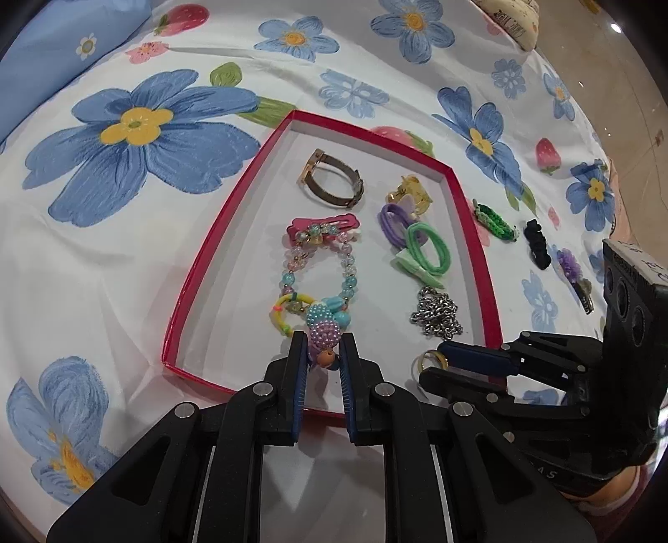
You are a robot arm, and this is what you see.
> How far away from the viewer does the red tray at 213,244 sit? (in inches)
about 5.6 inches
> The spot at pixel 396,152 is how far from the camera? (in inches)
about 11.0 inches
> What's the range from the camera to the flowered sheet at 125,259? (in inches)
about 5.0 inches
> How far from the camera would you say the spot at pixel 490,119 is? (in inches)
about 16.5 inches
